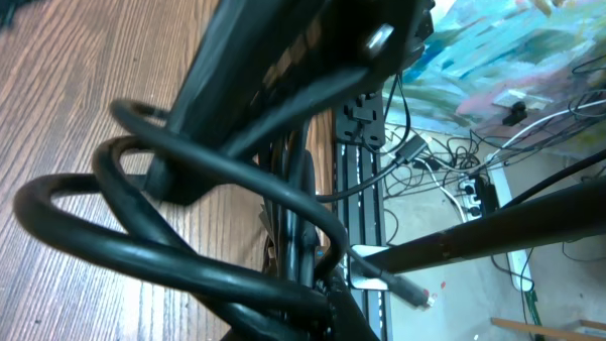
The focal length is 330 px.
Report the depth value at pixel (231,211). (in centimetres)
36.4
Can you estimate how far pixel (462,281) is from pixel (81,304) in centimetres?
134.7
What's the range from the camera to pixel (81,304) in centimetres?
29.6
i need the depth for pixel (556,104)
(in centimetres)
136.9
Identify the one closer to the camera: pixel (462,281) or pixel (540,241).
pixel (540,241)
